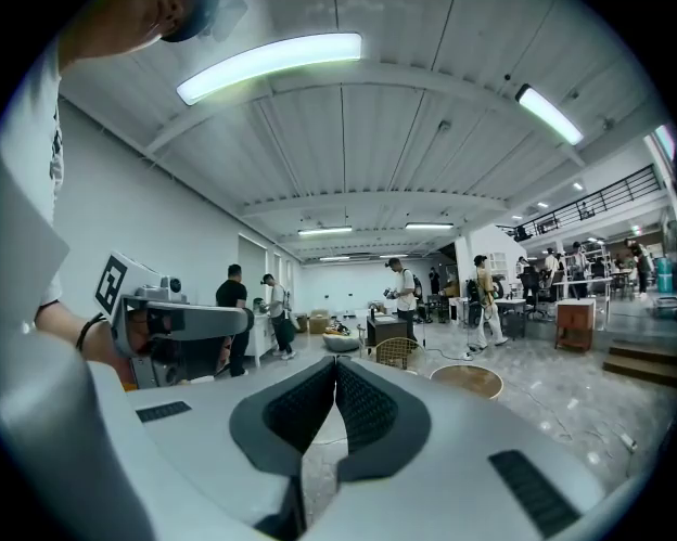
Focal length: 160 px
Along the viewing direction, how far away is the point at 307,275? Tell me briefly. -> Its depth is about 5.62 metres.
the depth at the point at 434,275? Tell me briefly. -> About 5.60 metres.
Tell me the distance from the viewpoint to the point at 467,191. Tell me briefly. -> Around 2.49 metres.
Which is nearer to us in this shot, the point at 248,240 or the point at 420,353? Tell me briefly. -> The point at 420,353 is the nearer one.
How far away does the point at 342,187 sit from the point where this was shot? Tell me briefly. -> Close to 2.53 metres.
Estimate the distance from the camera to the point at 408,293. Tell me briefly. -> The camera is 2.63 metres from the point at 408,293.
